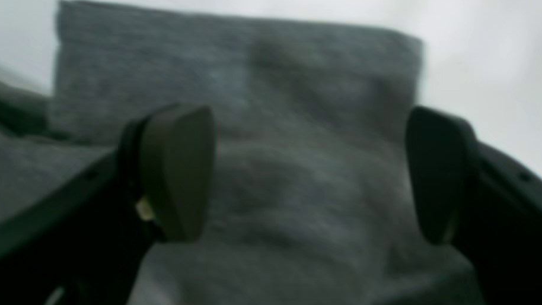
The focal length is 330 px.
(1) Distance of point (432, 14) from the lens, in cm? Round it. Answer in a sentence.
Solution: Point (432, 14) lies at roughly 13 cm from the camera.
(2) From the viewpoint of this shot, is point (21, 76) under 10 cm away?
Solution: no
(3) For this image, determine the depth of point (32, 37). Use cm. Round it. Answer in a sentence.
Solution: The distance from the camera to point (32, 37) is 20 cm.
(4) What distance separates point (34, 20) from the camera, in cm? Round it. Answer in a sentence.
Solution: Seen from the camera, point (34, 20) lies at a depth of 20 cm.
(5) How far is point (442, 0) from where the picture was taken, in cm? Round it. Answer in a sentence.
Solution: From where the picture was taken, point (442, 0) is about 13 cm away.
(6) how far apart point (432, 14) and point (32, 37)
Use cm. Round it. Answer in a sentence.
Solution: The Euclidean distance from point (432, 14) to point (32, 37) measures 22 cm.
